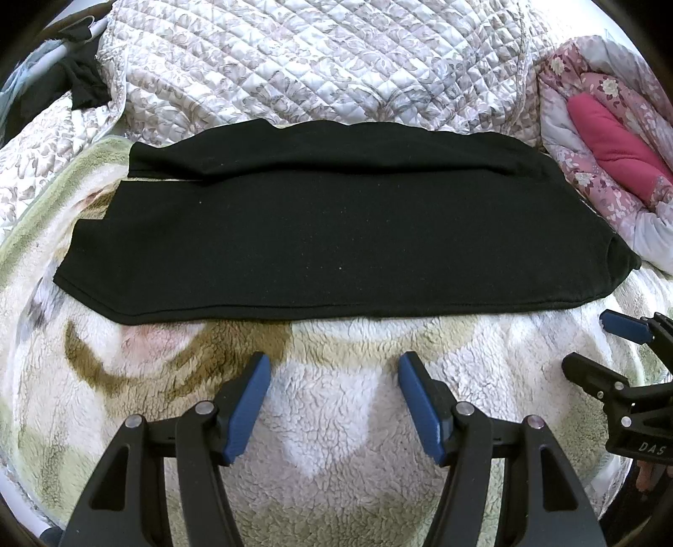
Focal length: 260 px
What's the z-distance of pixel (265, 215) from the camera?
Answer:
16.5 cm.
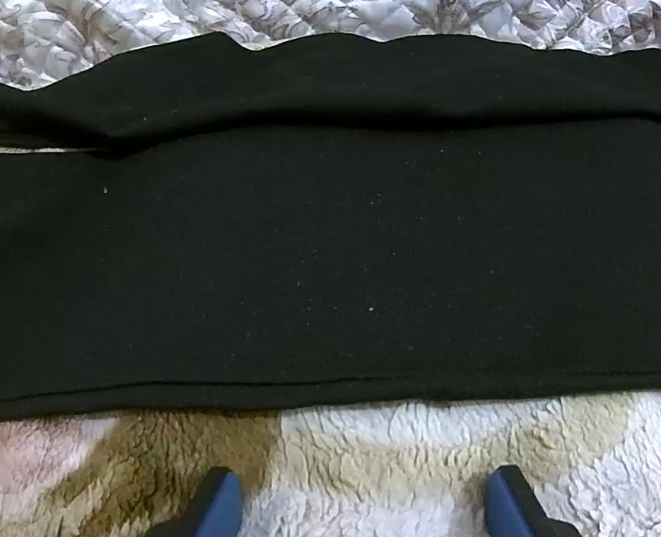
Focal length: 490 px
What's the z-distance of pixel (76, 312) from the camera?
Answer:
14.7 cm.
